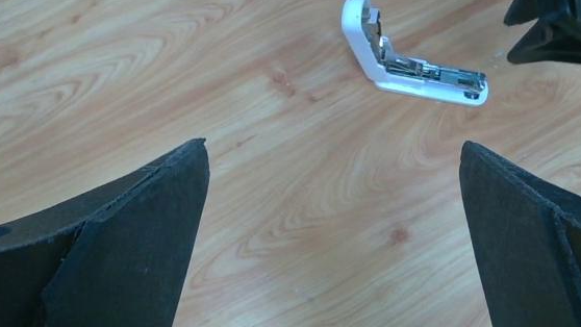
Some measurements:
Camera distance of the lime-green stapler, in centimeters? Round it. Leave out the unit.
Not in view.

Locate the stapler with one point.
<405, 63>

